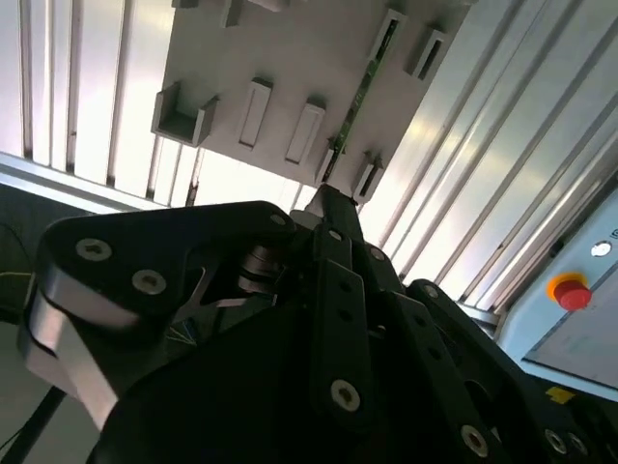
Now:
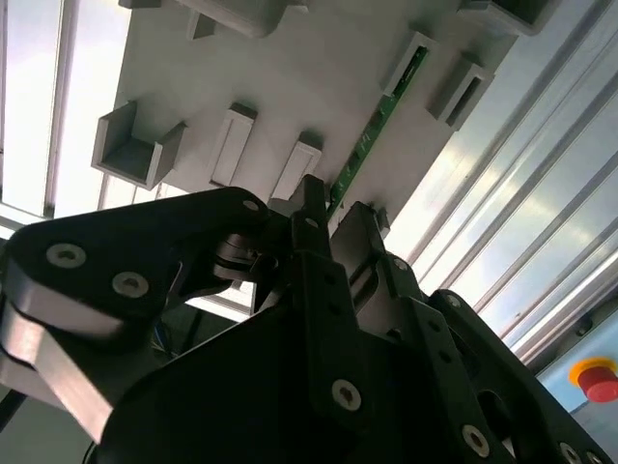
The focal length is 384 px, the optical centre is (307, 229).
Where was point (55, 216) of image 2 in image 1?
[115, 182]
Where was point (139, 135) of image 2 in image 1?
[182, 110]
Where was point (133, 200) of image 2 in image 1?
[177, 165]
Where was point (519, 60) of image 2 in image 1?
[473, 26]
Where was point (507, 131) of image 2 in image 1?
[471, 84]
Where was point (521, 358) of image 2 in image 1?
[509, 286]
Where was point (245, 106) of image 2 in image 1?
[264, 80]
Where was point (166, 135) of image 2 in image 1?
[204, 106]
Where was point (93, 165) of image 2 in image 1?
[152, 130]
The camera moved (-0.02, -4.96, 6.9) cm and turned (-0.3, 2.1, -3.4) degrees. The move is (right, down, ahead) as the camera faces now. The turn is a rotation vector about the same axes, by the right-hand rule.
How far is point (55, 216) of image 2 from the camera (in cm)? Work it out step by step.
In image 1: (115, 182)
Lens distortion: small
With the camera's turn undone = (115, 182) rotated by (0.3, -2.1, 3.4) degrees = (100, 167)
Disparity in y = 167 − 216 = -49 px
Pixels from centre = 167 − 229 = -62 px
Depth = (focal length × move down − pixels from centre × move ahead) ÷ disparity = (384 × (-4.96) − (-62) × 6.9) ÷ (-49) = (-1904.64 − (-427.8)) ÷ (-49) = -1476.84 ÷ (-49) = 30.1 cm
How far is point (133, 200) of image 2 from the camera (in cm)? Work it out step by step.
In image 1: (177, 165)
Lens distortion: small
With the camera's turn undone = (177, 165) rotated by (0.3, -2.1, 3.4) degrees = (165, 154)
Disparity in y = 154 − 200 = -46 px
Pixels from centre = 154 − 229 = -75 px
Depth = (focal length × move down − pixels from centre × move ahead) ÷ disparity = (384 × (-4.96) − (-75) × 6.9) ÷ (-46) = (-1904.64 − (-517.5)) ÷ (-46) = -1387.14 ÷ (-46) = 30.2 cm
